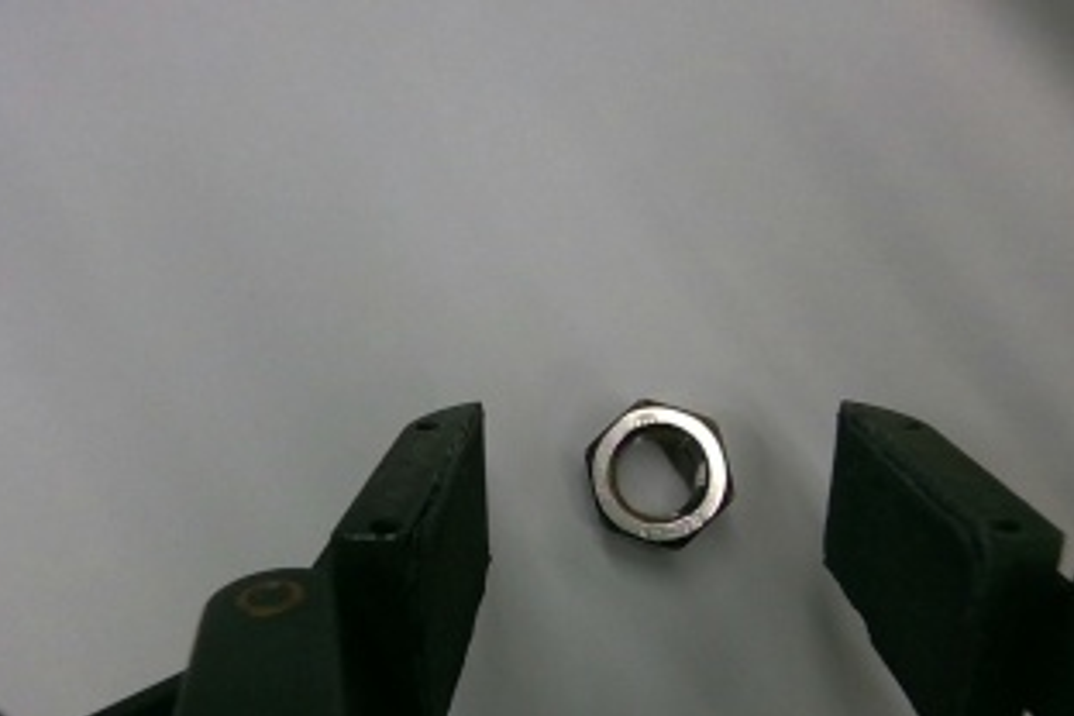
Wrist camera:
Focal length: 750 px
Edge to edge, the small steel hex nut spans 2.2 centimetres.
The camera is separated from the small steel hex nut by 11.6 centimetres.
